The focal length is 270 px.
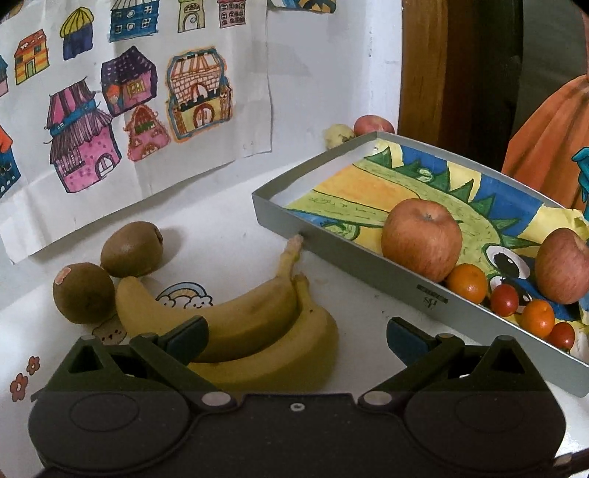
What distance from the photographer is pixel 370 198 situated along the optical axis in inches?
11.89

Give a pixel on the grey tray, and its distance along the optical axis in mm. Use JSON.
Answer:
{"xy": [368, 268], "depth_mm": 200}

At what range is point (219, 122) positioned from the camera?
0.958 ft

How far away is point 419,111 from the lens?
38.4 cm

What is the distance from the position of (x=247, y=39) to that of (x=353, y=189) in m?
0.23

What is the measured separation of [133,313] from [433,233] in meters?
0.22

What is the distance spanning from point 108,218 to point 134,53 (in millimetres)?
182

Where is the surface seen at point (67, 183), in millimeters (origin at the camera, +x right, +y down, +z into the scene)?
(-236, -73, 202)

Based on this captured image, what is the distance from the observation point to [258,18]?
242 mm

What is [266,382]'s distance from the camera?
133 millimetres

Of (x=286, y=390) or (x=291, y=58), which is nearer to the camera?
(x=286, y=390)

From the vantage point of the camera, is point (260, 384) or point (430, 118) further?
point (430, 118)

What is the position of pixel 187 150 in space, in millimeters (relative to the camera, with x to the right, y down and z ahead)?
(-126, -119, 283)

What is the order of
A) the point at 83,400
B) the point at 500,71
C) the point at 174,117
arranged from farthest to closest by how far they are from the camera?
the point at 500,71
the point at 174,117
the point at 83,400

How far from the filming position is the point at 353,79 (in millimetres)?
395

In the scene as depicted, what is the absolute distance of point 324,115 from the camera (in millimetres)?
399

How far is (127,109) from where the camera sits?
0.21 metres

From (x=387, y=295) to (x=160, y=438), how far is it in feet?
0.63
